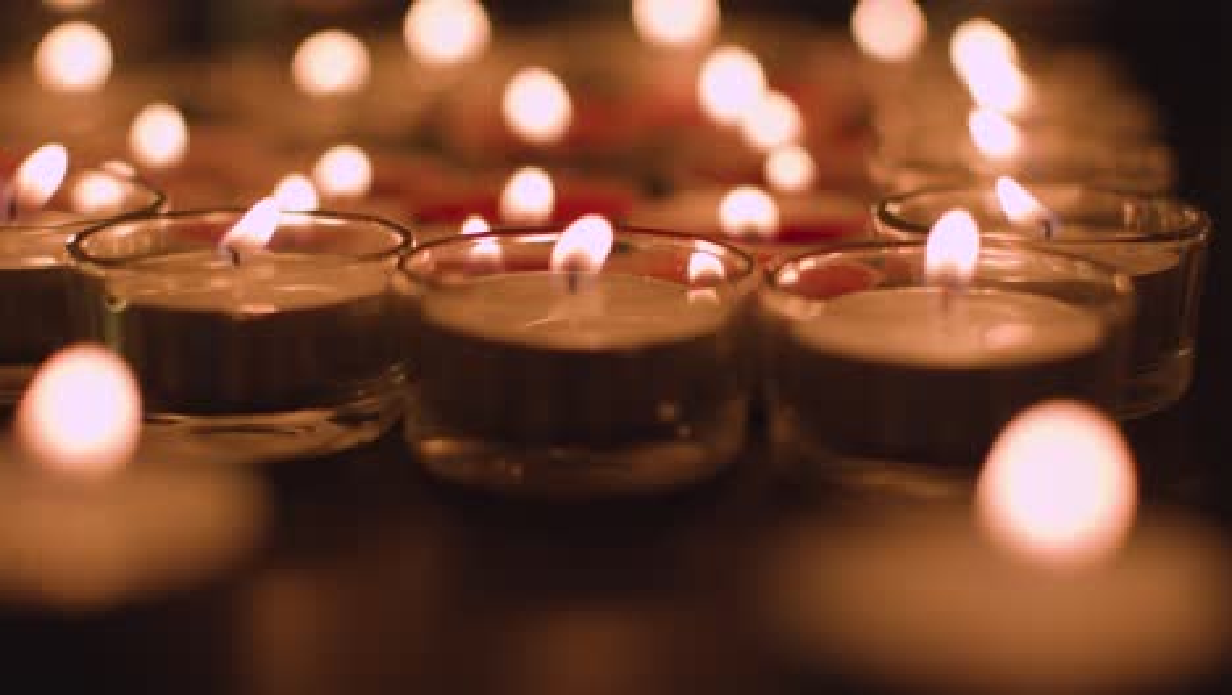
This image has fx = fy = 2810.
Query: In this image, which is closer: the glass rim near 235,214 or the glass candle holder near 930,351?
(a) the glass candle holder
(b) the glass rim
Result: (a) the glass candle holder
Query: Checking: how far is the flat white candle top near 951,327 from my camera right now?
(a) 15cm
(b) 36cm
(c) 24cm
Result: (b) 36cm
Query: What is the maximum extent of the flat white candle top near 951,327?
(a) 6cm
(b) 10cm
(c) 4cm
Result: (c) 4cm
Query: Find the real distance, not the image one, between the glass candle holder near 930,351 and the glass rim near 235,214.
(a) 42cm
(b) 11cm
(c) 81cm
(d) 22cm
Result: (b) 11cm
